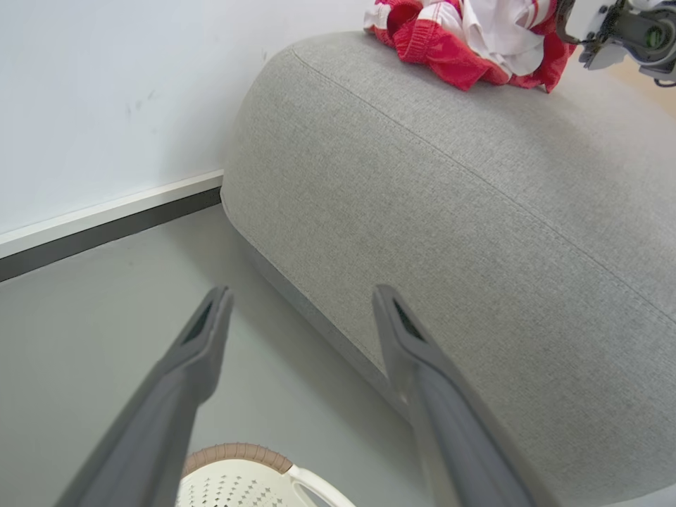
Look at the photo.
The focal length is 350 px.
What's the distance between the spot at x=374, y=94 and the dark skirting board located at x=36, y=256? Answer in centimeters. 46.6
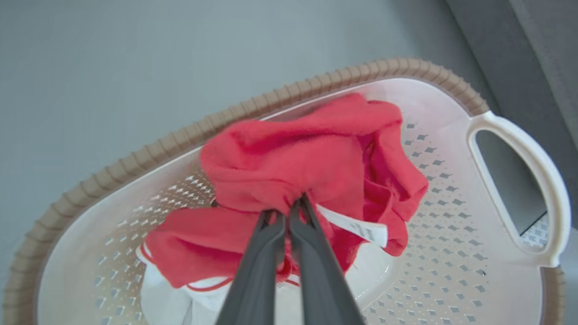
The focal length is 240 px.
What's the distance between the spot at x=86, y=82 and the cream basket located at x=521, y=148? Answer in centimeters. 37.7
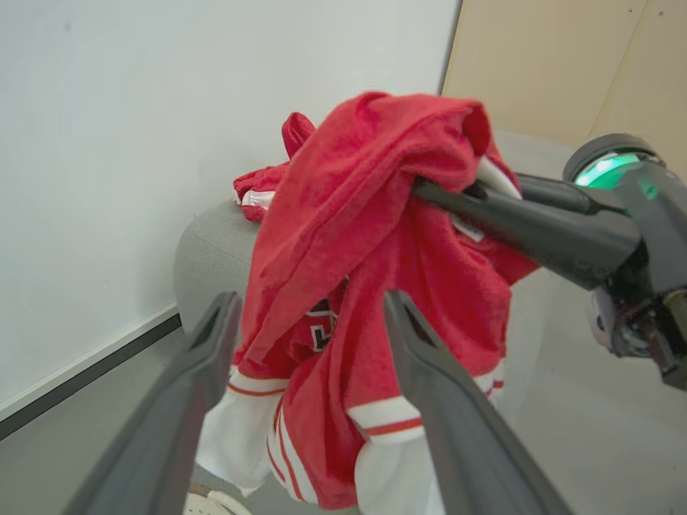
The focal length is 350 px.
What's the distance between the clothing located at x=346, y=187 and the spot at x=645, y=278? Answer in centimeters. 11.5
